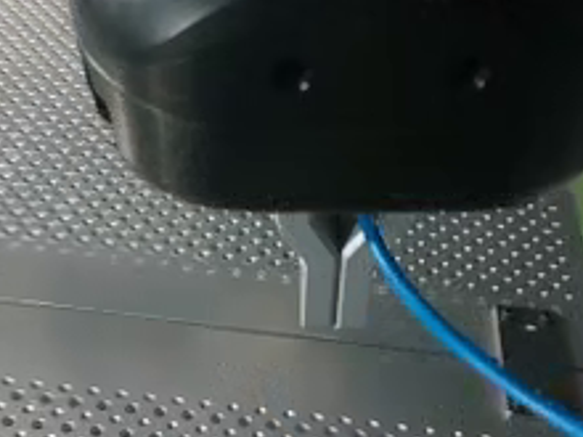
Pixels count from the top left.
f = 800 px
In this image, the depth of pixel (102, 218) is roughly 67.3 cm.
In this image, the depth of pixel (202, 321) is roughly 61.0 cm.
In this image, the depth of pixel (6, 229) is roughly 65.4 cm.
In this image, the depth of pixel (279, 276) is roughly 64.8 cm.
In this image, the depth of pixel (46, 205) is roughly 67.7 cm.
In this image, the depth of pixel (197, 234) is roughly 67.1 cm.
